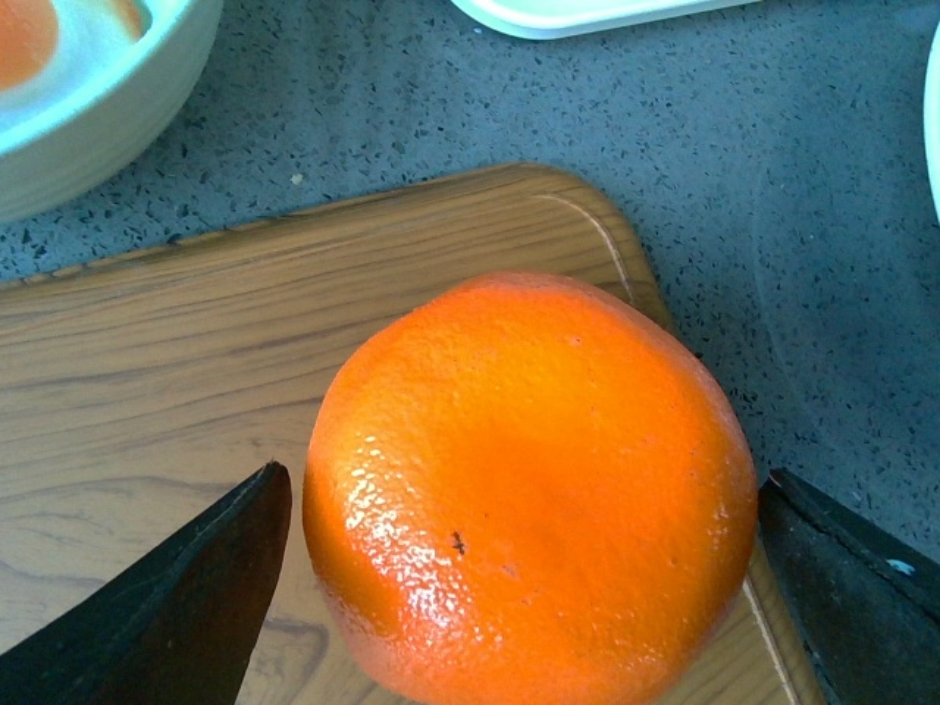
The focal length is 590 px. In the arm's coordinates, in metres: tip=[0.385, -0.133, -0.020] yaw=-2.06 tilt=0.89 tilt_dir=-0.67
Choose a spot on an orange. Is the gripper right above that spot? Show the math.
Orange: at (530, 485)
Going straight down, the gripper lands at: (520, 484)
Gap right in the picture ≈ -0.007 m
Gap up in the picture ≈ -0.004 m
Picture right, in the arm's axes = (cos(yaw), sin(yaw)) = (cos(-2.06), sin(-2.06)) = (-0.470, -0.883)
Picture up, in the arm's axes = (-sin(yaw), cos(yaw)) = (0.883, -0.470)
Move = gap right × picture right + gap up × picture up = -0.007 × (-0.470, -0.883) + (-0.004) × (0.883, -0.470) = (0.000, 0.008) m
Target = tip + move = (0.385, -0.133) + (0.000, 0.008) = (0.385, -0.125) m
Distance to move = √(0.000² + 0.008²) = 0.008 m
Lined up (within 0.02 m)? 0.008 < 0.02, so yes
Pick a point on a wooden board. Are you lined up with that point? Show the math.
Wooden board: at (171, 367)
Going straight down, the gripper lands at: (520, 484)
Gap right in the picture ≈ -0.068 m
Gap up in the picture ≈ 0.026 m
Picture right, in the arm's axes = (cos(yaw), sin(yaw)) = (cos(-2.06), sin(-2.06)) = (-0.470, -0.883)
Picture up, in the arm's axes = (-sin(yaw), cos(yaw)) = (0.883, -0.470)
Move = gap right × picture right + gap up × picture up = -0.068 × (-0.470, -0.883) + 0.026 × (0.883, -0.470) = (0.055, 0.048) m
Target = tip + move = (0.385, -0.133) + (0.055, 0.048) = (0.440, -0.085) m
Distance to move = √(0.055² + 0.048²) = 0.073 m
Lined up (within 0.02 m)? 0.073 ≥ 0.02, so no
